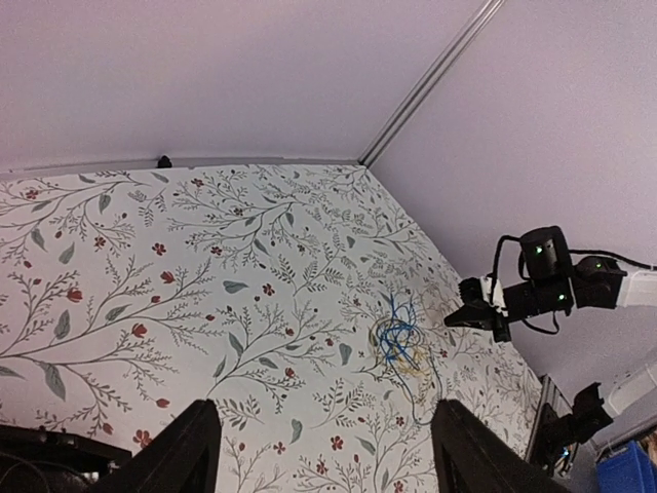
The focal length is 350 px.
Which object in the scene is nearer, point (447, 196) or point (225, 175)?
point (225, 175)

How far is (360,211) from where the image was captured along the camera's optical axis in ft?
2.293

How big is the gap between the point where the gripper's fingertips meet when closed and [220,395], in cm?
25.0

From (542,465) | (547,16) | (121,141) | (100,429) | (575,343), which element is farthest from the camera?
(575,343)

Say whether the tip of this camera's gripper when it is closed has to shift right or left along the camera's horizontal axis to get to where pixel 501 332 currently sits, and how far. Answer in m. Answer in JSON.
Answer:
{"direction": "right", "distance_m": 0.264}

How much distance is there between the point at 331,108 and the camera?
2.177ft

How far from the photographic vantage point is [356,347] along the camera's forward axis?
443 mm

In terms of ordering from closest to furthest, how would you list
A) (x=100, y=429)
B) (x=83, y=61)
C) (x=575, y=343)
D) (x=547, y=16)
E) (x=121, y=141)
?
(x=100, y=429)
(x=83, y=61)
(x=121, y=141)
(x=547, y=16)
(x=575, y=343)

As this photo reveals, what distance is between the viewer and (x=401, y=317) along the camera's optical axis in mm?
541

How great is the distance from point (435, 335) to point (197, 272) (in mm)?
397

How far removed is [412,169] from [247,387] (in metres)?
0.695

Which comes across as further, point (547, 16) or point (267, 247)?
point (547, 16)

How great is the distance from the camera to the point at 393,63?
65.3 centimetres

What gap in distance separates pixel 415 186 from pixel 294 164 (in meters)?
0.345

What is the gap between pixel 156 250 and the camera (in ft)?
1.210

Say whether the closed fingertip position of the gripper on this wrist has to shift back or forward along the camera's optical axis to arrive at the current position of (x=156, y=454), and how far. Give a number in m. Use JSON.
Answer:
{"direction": "back", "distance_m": 0.032}

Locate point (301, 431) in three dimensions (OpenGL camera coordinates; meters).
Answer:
(-0.024, -0.194, -0.321)

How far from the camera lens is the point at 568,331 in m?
0.671

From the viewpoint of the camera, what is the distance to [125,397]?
9.77 inches

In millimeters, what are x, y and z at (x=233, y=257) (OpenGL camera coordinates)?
(-116, -20, -432)

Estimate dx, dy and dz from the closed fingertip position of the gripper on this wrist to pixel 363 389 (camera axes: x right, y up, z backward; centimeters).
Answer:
(4.7, -12.9, -30.7)

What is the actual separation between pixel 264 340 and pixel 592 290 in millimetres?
449

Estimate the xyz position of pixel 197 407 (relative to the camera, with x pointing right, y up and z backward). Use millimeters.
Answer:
(-35, -45, -85)

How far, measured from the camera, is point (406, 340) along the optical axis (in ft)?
1.664

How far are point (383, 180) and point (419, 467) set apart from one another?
28.03 inches

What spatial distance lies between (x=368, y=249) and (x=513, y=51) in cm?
57.1
